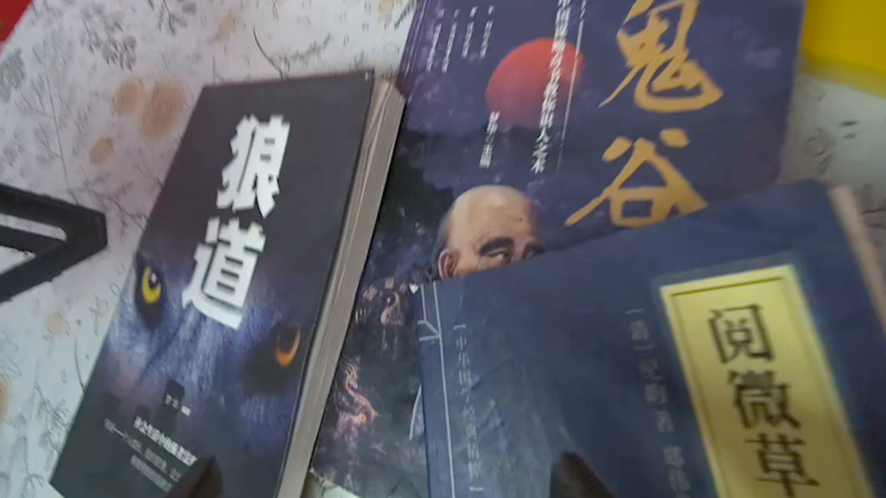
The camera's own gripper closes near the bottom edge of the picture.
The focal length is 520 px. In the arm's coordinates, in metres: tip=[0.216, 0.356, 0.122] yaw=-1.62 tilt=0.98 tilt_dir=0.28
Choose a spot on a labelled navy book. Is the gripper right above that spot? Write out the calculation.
Labelled navy book: pixel (660, 422)
Spot straight below the gripper: (496, 471)
Error right in the picture: about 0.047 m
Error up in the picture: about 0.011 m
Picture right, in the arm's axes = (cos(yaw), sin(yaw)) = (cos(-1.62), sin(-1.62)) = (-0.049, -0.999)
Picture up, in the arm's axes = (-sin(yaw), cos(yaw)) = (0.999, -0.049)
Move = error right * picture right + error up * picture up = 0.047 * (-0.049, -0.999) + 0.011 * (0.999, -0.049) = (0.009, -0.047) m
New position = tip + move = (0.216, 0.356) + (0.009, -0.047) = (0.225, 0.309) m
Distance to move = sqrt(0.009^2 + (-0.047)^2) = 0.048 m
Lined up (within 0.02 m)? 0.048 >= 0.02, so no
